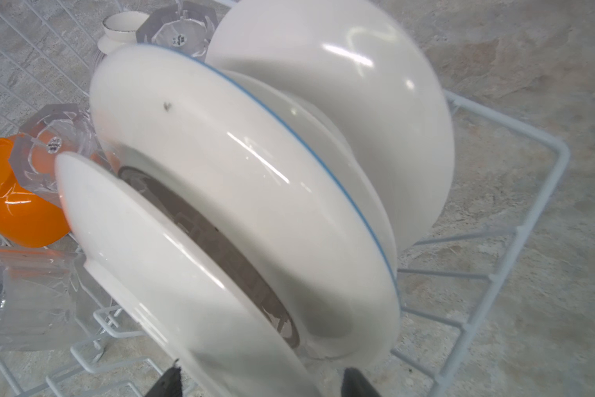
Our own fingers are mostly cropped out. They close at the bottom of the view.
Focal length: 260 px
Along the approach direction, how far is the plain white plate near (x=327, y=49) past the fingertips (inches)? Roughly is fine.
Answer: 3
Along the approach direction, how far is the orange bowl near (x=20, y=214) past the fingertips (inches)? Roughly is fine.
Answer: 7
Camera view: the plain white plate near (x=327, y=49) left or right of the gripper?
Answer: right
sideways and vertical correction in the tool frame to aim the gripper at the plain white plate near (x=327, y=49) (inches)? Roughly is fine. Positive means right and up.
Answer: (1, 4)
